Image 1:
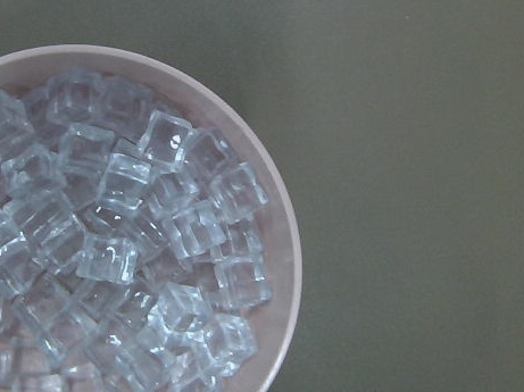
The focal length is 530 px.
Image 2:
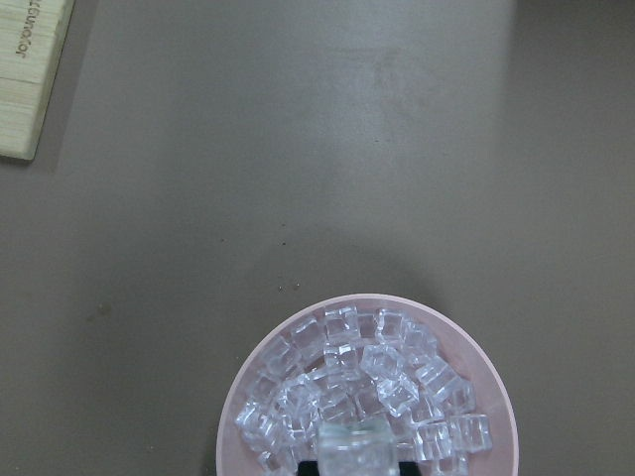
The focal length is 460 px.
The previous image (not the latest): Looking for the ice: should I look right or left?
Left.
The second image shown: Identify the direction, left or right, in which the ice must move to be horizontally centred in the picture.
Left.
